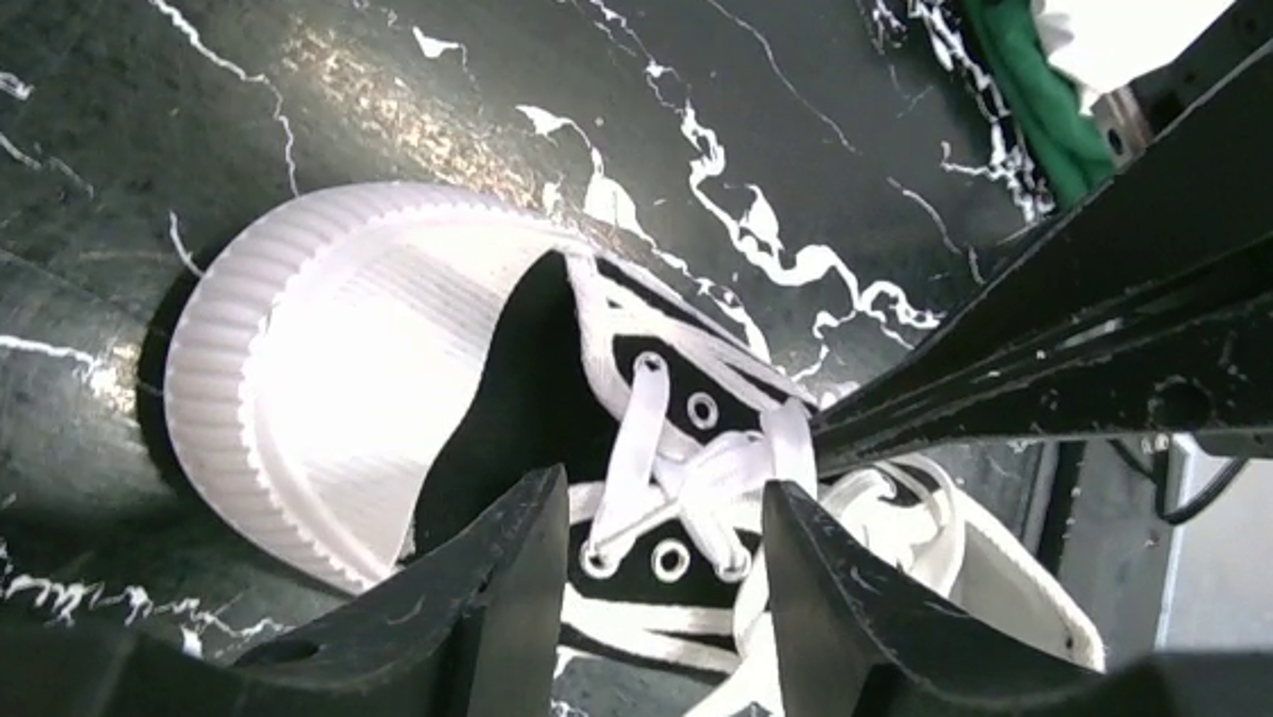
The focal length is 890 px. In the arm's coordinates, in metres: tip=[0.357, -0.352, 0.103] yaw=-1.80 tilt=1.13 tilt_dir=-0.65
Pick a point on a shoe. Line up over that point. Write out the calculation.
Shoe: at (393, 346)
Where the gripper would land: (438, 487)
Gap right in the image ≈ -0.029 m
Gap up in the image ≈ 0.027 m
Image right, in the arm's axes = (cos(yaw), sin(yaw)) = (cos(-1.80), sin(-1.80)) = (-0.227, -0.974)
Image up, in the arm's axes = (-sin(yaw), cos(yaw)) = (0.974, -0.227)
Move = gap right × image right + gap up × image up = -0.029 × (-0.227, -0.974) + 0.027 × (0.974, -0.227) = (0.033, 0.022) m
New position = tip + move = (0.357, -0.352) + (0.033, 0.022) = (0.390, -0.330) m
Length of the move = √(0.033² + 0.022²) = 0.040 m
Lined up before the move (within 0.02 m)? 0.040 ≥ 0.02, so no
